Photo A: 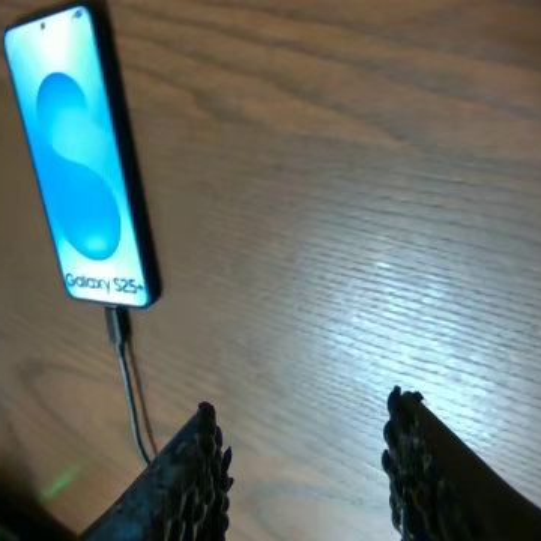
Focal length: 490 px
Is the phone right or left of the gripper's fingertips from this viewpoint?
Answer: Left.
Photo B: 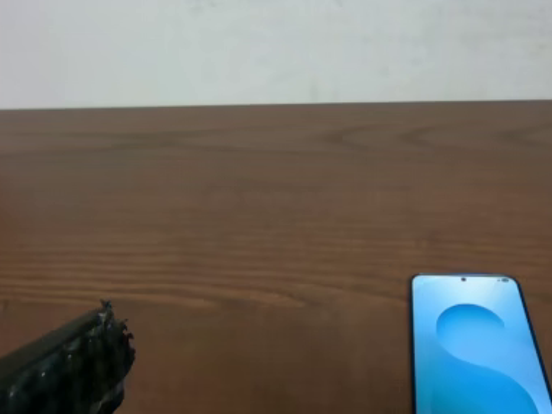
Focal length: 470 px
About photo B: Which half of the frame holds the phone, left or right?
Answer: Right.
